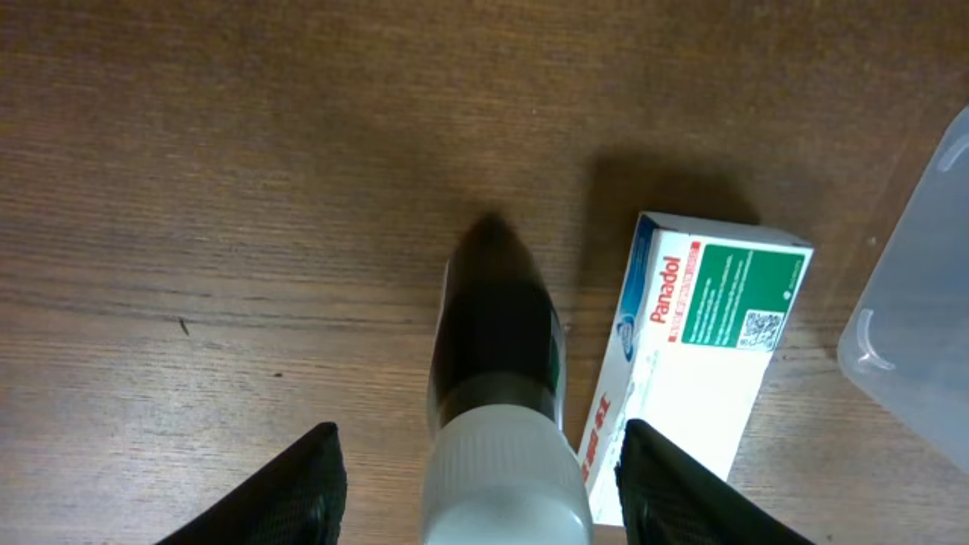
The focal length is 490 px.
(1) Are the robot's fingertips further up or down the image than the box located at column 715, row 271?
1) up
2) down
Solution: 2
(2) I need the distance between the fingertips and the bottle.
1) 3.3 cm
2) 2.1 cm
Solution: 2
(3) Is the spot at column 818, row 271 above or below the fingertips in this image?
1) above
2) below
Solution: 1
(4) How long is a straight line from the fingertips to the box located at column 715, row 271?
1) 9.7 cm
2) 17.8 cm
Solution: 1
